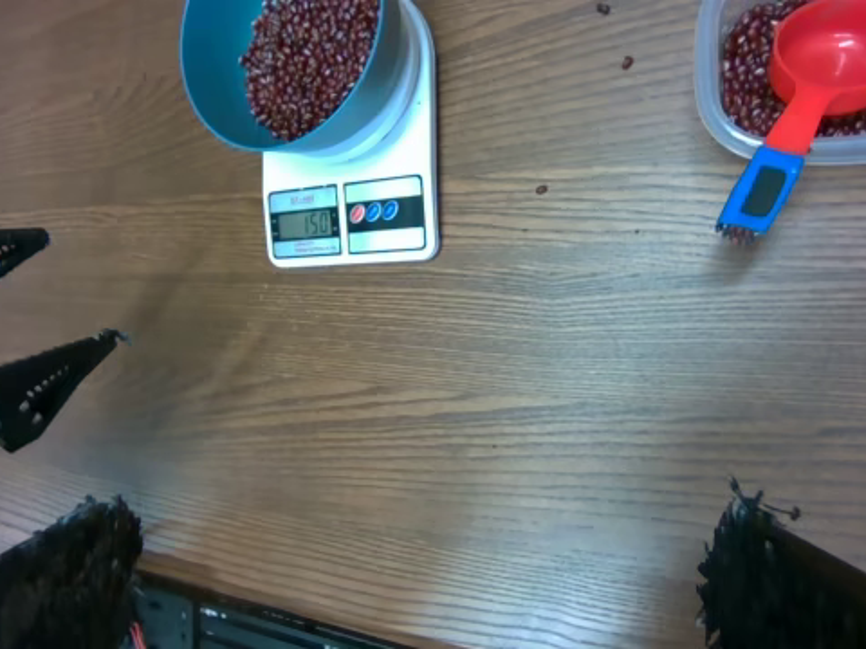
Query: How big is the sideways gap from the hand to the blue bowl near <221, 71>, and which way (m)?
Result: Looks like 0.160 m to the left.
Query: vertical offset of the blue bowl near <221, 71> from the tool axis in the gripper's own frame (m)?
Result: It's 0.061 m up.
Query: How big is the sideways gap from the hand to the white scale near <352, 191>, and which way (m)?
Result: Looks like 0.062 m to the left.
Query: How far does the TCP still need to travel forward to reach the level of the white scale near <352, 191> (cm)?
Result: The white scale near <352, 191> is 38.3 cm ahead.
